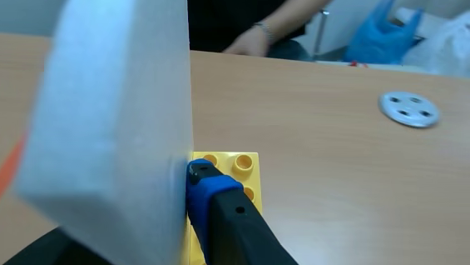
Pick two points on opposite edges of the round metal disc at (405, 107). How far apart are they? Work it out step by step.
True size ≈ 8.0 cm
Edge pixels: (379, 101), (439, 116)
Size in pixels = √((439 − 379)² + (116 − 101)²) = 62 px
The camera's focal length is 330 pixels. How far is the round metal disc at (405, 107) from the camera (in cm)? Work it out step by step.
Depth = focal length × true size ÷ size in pixels = 330 × 8.0 ÷ 62 = 42.6 cm
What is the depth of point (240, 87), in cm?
46.8
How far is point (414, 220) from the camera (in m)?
0.33
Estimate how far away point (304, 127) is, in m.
0.42
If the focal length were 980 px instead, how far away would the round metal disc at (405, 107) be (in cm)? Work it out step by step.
Depth = focal length × true size ÷ size in pixels = 980 × 8.0 ÷ 62 = 126.5 cm
